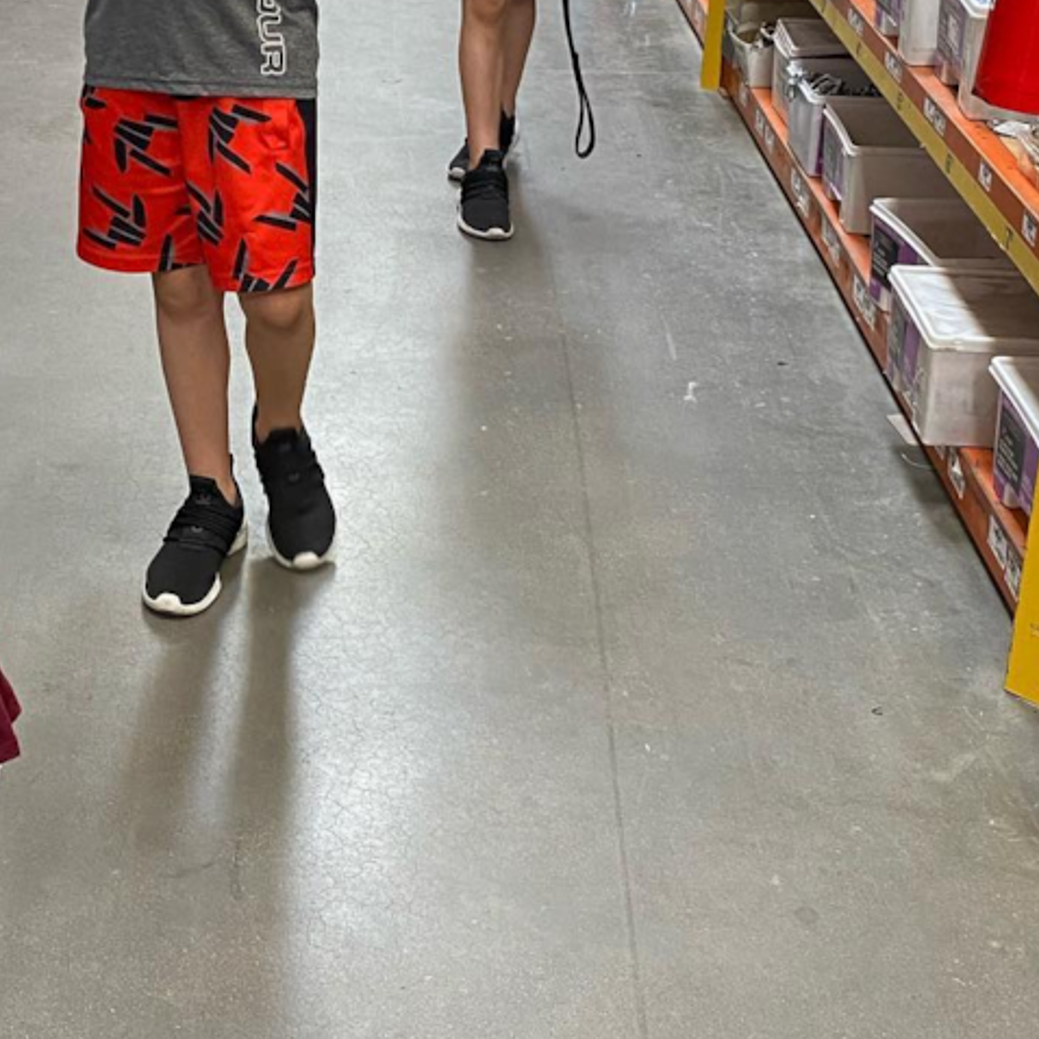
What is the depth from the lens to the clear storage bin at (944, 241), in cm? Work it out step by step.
Opposite edges: (871, 278), (999, 248)
Actual span across the line of sight ≈ 22.9 cm
Span in pixels = √((999 - 871)² + (278 - 248)²) = 131 px
Focal length ≈ 1950 px
Depth = focal length × actual span / span in pixels = 1950 × 22.9 / 131 = 340.9 cm
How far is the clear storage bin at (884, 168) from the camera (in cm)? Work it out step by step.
Opposite edges: (827, 100), (950, 193)
Actual span across the line of sight ≈ 28.9 cm
Span in pixels = √((950 - 827)² + (193 - 100)²) = 154 px
Depth = focal length × actual span / span in pixels = 1950 × 28.9 / 154 = 365.9 cm
